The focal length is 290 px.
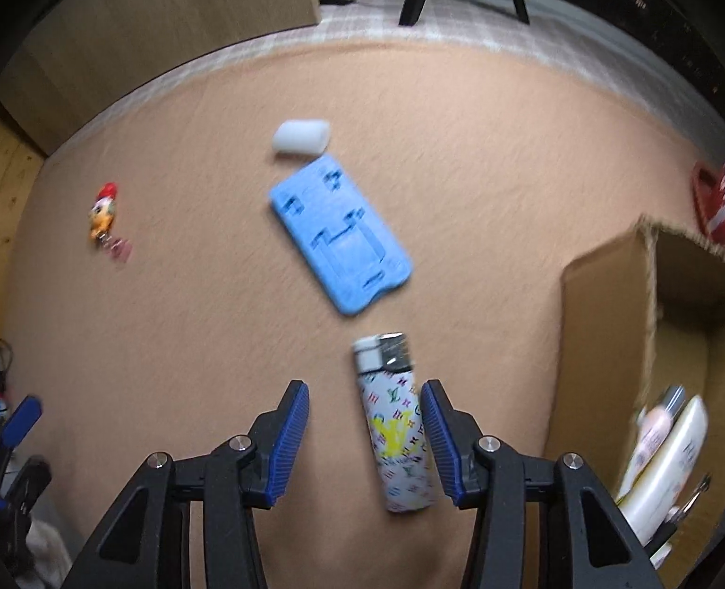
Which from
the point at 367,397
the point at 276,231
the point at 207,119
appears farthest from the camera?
the point at 207,119

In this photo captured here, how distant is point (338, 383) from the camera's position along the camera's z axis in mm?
127

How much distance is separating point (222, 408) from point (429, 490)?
4.33 inches

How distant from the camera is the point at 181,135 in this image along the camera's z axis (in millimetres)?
168

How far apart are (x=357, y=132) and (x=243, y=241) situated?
0.087m

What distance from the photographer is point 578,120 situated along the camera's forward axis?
0.446 ft

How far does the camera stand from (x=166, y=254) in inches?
5.91

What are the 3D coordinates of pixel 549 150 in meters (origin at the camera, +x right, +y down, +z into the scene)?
(0.113, -0.090, 0.134)

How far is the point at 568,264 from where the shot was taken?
0.123 m

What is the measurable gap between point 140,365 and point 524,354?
21.9cm

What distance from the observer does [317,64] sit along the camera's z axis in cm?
16.4

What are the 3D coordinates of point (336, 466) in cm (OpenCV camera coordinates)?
(-1.2, 8.1, 12.0)

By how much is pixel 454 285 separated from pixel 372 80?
0.145 m

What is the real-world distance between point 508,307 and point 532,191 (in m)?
0.067

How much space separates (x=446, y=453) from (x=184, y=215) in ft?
0.607

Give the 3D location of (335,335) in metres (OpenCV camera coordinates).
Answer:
(-0.012, 0.018, 0.130)

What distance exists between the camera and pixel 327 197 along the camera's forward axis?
134mm

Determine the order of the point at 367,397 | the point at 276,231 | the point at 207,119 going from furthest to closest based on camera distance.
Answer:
1. the point at 207,119
2. the point at 276,231
3. the point at 367,397

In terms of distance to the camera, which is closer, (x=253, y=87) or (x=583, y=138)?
(x=583, y=138)

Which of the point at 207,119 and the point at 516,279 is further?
the point at 207,119

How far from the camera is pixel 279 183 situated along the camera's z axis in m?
0.147

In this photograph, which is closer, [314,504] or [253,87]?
[314,504]

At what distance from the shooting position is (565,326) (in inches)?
4.53
